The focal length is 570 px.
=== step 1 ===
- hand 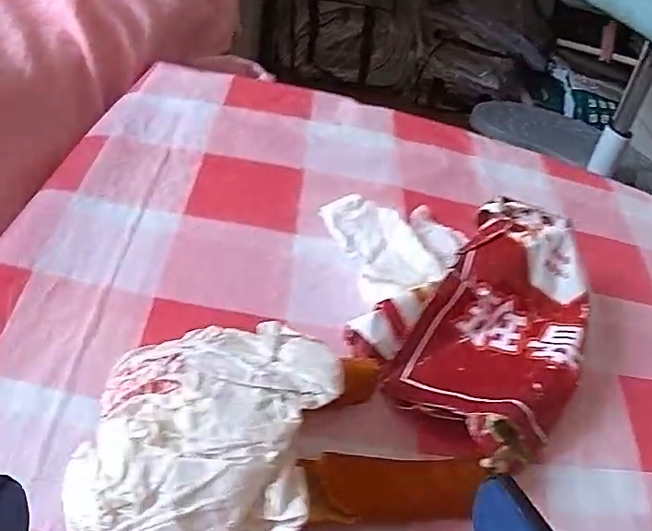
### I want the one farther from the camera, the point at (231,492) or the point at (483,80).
The point at (483,80)

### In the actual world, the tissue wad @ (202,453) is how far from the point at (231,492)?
1.4cm

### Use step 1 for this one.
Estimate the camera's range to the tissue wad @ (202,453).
14.2cm

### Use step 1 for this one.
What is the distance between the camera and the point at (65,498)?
14.9cm

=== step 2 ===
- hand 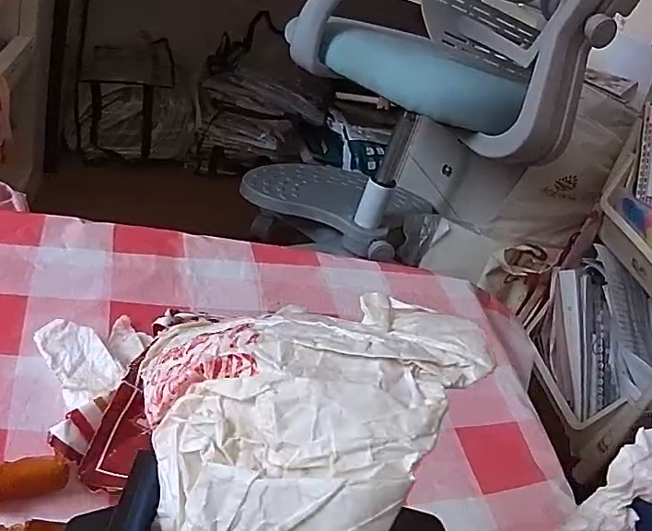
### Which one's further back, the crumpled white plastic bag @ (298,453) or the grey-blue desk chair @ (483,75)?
The grey-blue desk chair

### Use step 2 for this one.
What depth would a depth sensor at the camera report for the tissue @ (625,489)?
13.4cm

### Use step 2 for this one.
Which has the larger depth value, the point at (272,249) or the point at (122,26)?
The point at (122,26)

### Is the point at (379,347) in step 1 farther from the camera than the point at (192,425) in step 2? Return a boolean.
True

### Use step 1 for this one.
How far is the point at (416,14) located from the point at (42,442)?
139.0cm

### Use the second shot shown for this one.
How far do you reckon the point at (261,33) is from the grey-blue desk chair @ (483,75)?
93.5cm

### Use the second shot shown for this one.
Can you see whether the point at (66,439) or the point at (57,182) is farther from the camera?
The point at (57,182)

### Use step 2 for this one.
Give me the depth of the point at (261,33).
147.9cm

